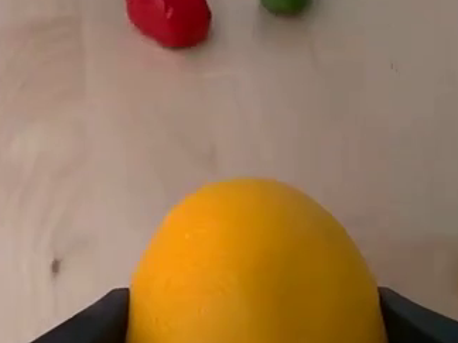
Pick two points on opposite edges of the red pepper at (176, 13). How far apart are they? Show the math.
Real size ≈ 3.3 cm
Opposite edges: (127, 13), (209, 13)
Size in pixels = 209 − 127 = 82 px
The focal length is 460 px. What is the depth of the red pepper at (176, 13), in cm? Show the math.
Distance = focal length × real size ÷ size in pixels = 460 × 3.3 ÷ 82 = 18.5 cm
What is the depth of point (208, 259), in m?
0.08
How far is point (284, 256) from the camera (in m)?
0.08
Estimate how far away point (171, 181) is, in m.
0.15
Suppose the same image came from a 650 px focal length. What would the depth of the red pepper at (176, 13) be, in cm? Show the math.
Distance = focal length × real size ÷ size in pixels = 650 × 3.3 ÷ 82 = 26.2 cm
